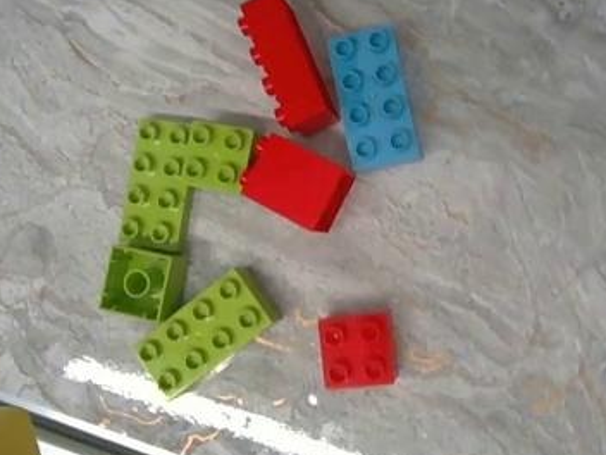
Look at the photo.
<question>Give an estimate of the overall length of the light blue brick seen at x=379, y=124. Answer in millimetres.</question>
<answer>64 mm</answer>
<question>What is the distance between the camera and the red lego seen at x=267, y=23, in millimetres?</question>
<answer>310 mm</answer>
<question>Let me check the distance from the red lego seen at x=267, y=23 to the light blue brick seen at x=379, y=124. Answer in millimetres.</question>
<answer>70 mm</answer>
<question>Please work out how wide the light blue brick seen at x=379, y=124 is. Answer in millimetres.</question>
<answer>31 mm</answer>
<question>Tell me the distance from the viewpoint to the light blue brick seen at x=379, y=124. Answer in millimetres.</question>
<answer>308 mm</answer>
